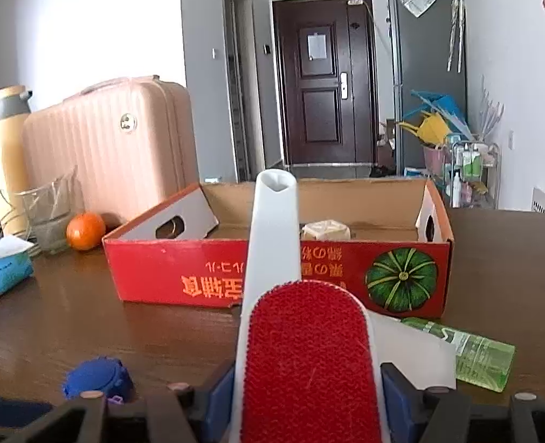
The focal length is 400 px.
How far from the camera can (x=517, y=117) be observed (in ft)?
4.984

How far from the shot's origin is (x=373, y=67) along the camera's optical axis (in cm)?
439.4

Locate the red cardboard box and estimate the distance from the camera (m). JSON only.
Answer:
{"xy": [225, 265], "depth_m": 0.350}

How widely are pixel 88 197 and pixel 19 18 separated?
3739mm

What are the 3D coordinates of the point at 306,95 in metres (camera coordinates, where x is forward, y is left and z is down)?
(4.738, -0.388, -1.553)

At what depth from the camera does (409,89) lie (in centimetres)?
279.9

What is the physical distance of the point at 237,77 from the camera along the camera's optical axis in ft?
12.581

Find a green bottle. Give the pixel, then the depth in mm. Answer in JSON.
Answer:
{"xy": [475, 353], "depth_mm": 223}

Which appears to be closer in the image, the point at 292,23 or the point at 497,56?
the point at 497,56

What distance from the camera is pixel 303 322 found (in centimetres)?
13.8

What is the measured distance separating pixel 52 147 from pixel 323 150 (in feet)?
14.649

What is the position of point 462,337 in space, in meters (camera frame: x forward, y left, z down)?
(0.235, -0.125, 0.074)

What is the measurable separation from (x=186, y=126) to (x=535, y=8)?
1.381 metres

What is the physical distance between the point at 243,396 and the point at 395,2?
314.7 centimetres

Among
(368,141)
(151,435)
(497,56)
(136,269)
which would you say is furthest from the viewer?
(368,141)

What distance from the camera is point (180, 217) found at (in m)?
0.520

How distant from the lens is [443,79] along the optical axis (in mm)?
2696

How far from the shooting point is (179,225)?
0.515m

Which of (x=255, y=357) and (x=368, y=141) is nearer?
(x=255, y=357)
